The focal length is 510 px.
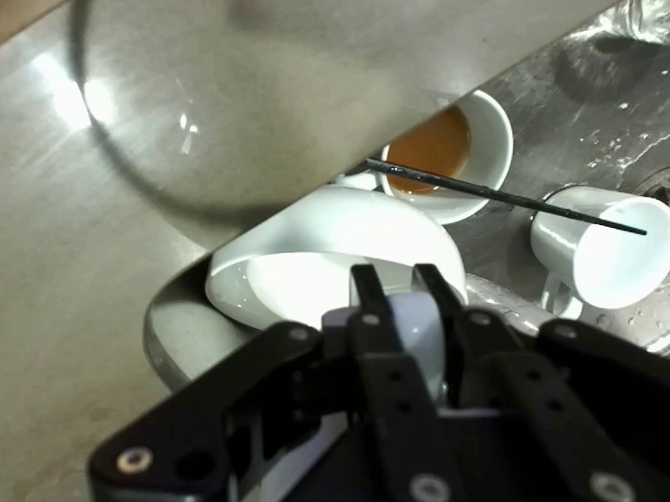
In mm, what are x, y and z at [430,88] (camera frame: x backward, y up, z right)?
(-186, 58, 34)

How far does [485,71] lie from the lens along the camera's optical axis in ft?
0.617

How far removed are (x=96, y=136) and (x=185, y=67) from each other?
38 millimetres

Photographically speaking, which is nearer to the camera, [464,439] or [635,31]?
[464,439]

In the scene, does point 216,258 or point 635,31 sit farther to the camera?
point 635,31

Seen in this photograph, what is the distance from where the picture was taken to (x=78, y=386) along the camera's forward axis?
0.198 metres

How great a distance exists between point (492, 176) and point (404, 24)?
0.190m

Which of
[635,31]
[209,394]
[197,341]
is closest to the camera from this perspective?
[209,394]

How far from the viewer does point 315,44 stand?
17.2 centimetres

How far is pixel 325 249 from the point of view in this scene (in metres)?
0.252

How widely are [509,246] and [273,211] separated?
31.1cm

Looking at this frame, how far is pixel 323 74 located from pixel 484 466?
0.135m

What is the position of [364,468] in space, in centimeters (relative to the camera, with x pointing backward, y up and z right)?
(-8.5, -3.6, 0.5)

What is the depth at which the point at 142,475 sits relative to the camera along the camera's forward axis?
79 mm

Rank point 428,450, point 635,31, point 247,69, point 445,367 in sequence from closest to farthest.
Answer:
point 428,450, point 445,367, point 247,69, point 635,31

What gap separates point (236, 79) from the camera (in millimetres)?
170

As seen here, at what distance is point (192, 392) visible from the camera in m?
0.099

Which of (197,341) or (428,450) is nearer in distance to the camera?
(428,450)

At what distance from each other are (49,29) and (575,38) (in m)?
0.367

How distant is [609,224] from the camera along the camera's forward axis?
0.370 metres

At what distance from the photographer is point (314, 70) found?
0.175m

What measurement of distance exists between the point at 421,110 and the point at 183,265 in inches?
4.13

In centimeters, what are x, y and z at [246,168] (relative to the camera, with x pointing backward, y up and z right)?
(-18.1, 3.0, -3.2)
